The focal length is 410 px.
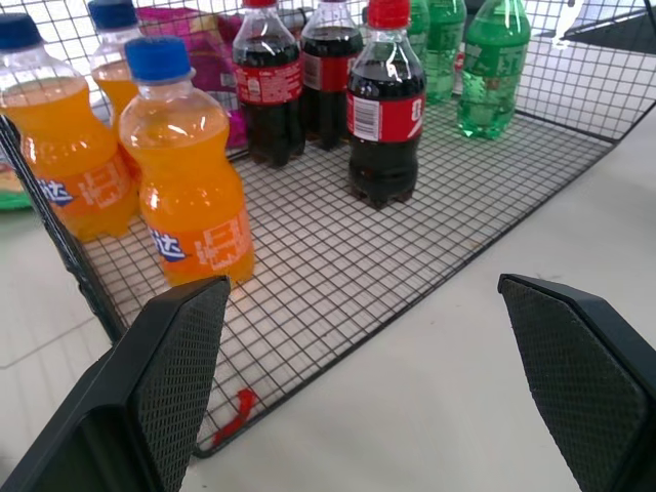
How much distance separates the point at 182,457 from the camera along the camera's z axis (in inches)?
2.85

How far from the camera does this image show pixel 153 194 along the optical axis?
0.727ft

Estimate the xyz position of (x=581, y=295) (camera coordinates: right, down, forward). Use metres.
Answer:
(0.051, 0.009, 0.080)

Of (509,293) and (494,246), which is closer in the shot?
(509,293)

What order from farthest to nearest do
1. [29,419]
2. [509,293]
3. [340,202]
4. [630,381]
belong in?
1. [340,202]
2. [29,419]
3. [509,293]
4. [630,381]

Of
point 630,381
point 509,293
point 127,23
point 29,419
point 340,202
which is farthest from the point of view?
point 340,202

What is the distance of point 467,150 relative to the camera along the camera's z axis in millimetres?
423

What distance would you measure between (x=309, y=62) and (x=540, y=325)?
1.135 ft

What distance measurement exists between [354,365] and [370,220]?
0.139m

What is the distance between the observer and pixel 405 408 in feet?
0.690

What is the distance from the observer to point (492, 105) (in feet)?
1.345

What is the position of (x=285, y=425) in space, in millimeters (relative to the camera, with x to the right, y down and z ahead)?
(-21, 91, 206)

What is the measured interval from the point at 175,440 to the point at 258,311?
197 mm

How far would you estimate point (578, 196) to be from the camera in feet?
1.152

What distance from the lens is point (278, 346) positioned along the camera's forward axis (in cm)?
24.3

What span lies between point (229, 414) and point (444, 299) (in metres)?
0.150

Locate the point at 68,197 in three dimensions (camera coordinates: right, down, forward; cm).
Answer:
(-18.8, -3.8, 29.2)

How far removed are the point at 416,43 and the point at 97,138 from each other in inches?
12.60

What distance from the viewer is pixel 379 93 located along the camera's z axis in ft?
0.937

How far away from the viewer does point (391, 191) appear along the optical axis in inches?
13.16

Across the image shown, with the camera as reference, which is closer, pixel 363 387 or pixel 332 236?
pixel 363 387

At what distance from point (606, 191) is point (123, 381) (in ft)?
1.363

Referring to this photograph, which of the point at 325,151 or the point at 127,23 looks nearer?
the point at 127,23
